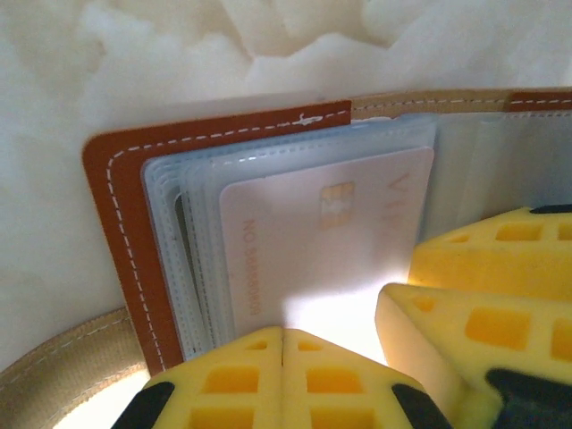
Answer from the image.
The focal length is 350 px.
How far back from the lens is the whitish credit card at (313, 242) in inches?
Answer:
3.3
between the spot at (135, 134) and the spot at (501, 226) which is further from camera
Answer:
spot at (501, 226)
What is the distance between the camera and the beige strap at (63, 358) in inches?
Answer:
3.1
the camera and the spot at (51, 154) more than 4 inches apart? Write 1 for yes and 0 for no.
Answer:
0
